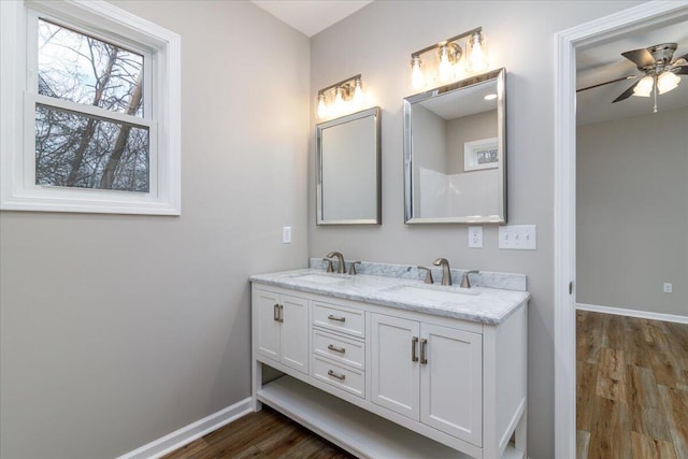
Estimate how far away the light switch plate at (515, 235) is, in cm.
163.0
